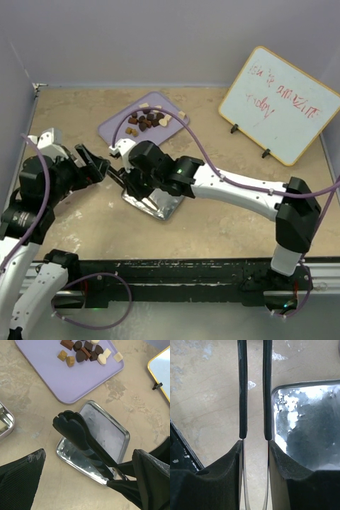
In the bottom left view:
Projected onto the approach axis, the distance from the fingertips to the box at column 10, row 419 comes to 128 millimetres.
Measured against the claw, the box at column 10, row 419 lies left.
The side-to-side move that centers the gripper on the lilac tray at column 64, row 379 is 88 millimetres left.
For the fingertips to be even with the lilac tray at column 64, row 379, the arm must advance 296 millimetres.
